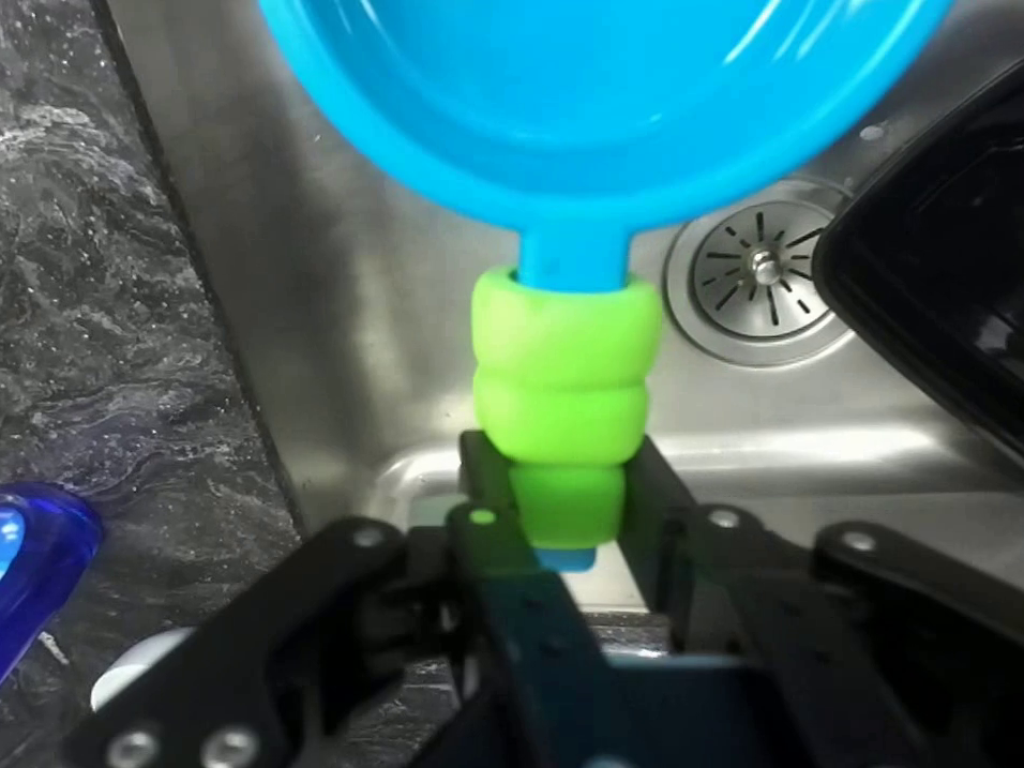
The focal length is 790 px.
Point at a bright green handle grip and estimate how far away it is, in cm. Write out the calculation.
Location: (567, 344)
Endpoints: (548, 548), (568, 294)
Span in pixels = √((568 - 548)² + (548 - 294)²) = 255 px
Physical span ≈ 5.1 cm
Distance from the camera = focal length × physical span / span in pixels = 790 × 5.1 / 255 = 15.8 cm
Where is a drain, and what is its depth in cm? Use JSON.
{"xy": [748, 306], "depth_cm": 47.0}
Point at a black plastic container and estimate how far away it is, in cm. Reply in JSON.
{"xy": [962, 253], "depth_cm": 40.9}
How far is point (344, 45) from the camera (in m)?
0.134
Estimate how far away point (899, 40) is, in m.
0.125
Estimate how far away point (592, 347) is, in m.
0.146
